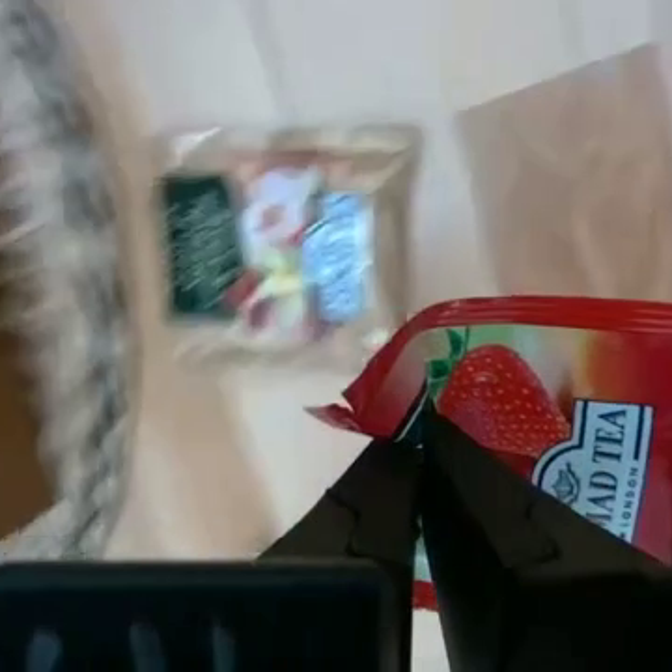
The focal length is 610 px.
Image-space vertical direction needed to move the dark-green label onto the red strawberry tea sachet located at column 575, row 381: up or down? Down.
Would a person carrying the dark-green label over to the red strawberry tea sachet have to move it toward the right or the left side of the photo? Right.
to bring the dark-green label to the red strawberry tea sachet, closer to camera or farther from camera? Closer.
